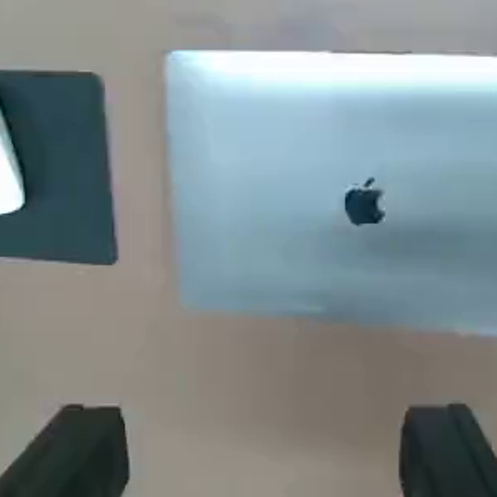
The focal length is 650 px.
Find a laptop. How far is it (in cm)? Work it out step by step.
Location: (369, 189)
Endpoints: (370, 323), (379, 54)
Span in pixels = √((379 - 370)² + (323 - 54)²) = 269 px
Physical span ≈ 21.3 cm
Depth = focal length × physical span / span in pixels = 650 × 21.3 / 269 = 51.5 cm
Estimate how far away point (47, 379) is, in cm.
60.9
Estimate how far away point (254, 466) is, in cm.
59.9
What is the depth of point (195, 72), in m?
0.493
